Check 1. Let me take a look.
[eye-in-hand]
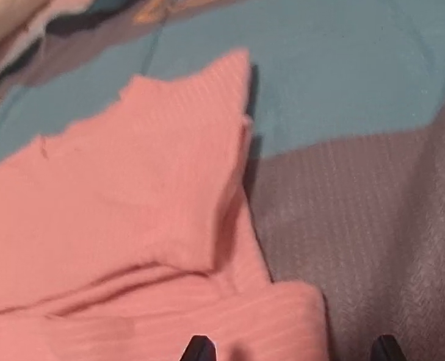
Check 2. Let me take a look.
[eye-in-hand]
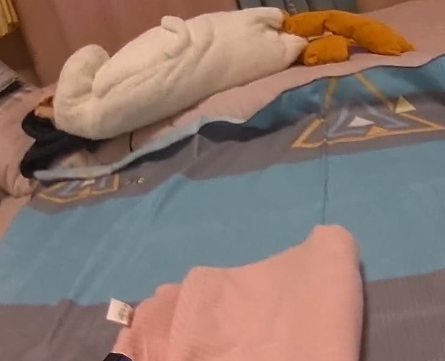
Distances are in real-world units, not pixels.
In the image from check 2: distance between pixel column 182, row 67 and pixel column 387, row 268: 550mm
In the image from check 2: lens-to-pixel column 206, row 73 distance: 724mm
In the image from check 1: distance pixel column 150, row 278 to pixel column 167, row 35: 292mm
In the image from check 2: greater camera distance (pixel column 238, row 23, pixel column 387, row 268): Pixel column 238, row 23
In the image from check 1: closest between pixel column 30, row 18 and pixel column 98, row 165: Pixel column 98, row 165
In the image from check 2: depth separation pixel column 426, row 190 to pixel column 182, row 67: 331mm
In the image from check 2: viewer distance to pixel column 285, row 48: 776mm
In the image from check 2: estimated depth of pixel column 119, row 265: 462mm
